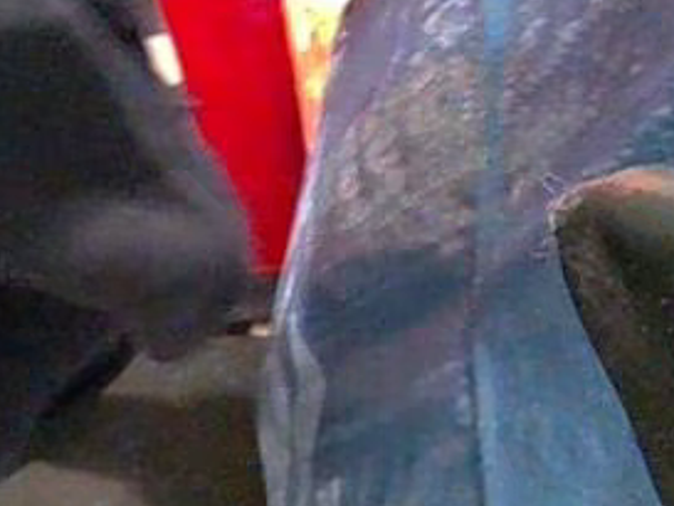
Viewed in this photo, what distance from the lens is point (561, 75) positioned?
0.209m

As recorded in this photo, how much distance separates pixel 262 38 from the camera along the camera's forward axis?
44.6cm

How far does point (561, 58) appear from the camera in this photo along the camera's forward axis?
21.2 cm

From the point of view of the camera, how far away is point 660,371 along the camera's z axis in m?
0.093

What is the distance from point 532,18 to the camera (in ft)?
0.760
